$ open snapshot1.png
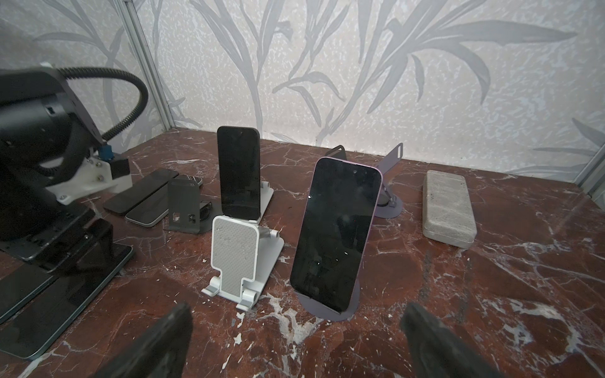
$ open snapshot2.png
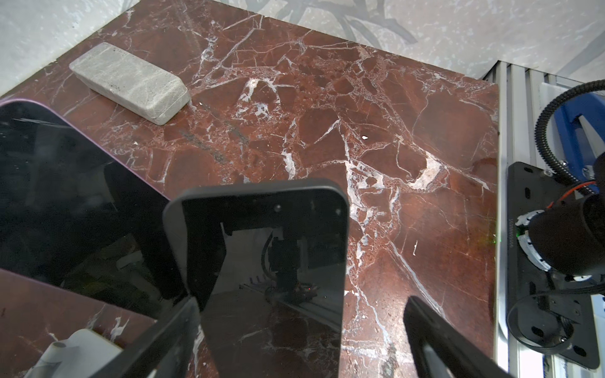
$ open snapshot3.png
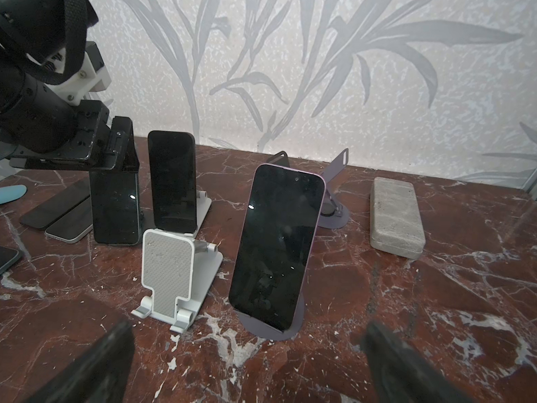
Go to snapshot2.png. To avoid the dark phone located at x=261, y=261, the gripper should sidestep right.
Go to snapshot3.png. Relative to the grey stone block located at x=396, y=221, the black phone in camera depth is closer.
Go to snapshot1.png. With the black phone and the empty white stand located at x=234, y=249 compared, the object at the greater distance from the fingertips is the black phone.
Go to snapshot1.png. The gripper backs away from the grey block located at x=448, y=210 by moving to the left.
